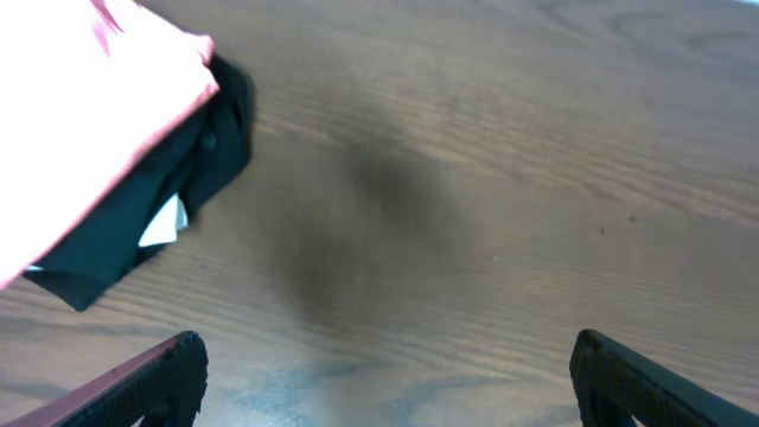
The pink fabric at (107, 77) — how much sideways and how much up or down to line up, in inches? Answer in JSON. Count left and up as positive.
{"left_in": 6.4, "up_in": 1.8}
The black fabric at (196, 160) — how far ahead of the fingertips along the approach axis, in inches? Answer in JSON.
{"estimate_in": 8.3}
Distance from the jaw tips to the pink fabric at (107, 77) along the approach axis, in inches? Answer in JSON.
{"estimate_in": 6.5}
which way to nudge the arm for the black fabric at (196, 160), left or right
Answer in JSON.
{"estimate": "left"}
